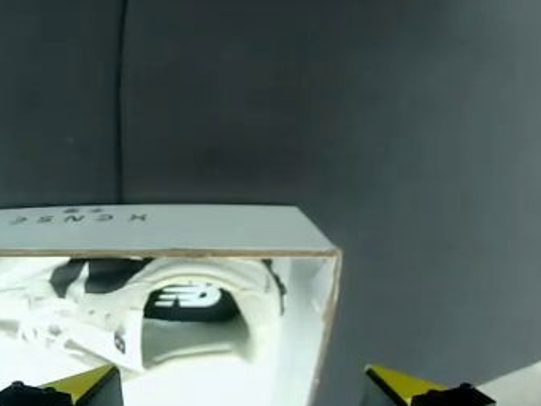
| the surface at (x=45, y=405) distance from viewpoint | 5.5 cm |
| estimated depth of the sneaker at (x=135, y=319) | 19.1 cm |
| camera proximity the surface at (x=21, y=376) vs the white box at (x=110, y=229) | The white box at (x=110, y=229) |
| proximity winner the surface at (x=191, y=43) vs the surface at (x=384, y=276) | The surface at (x=191, y=43) |
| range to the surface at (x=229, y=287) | 20.4 cm |
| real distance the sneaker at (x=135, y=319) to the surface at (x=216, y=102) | 18.1 cm |
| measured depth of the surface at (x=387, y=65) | 28.8 cm |
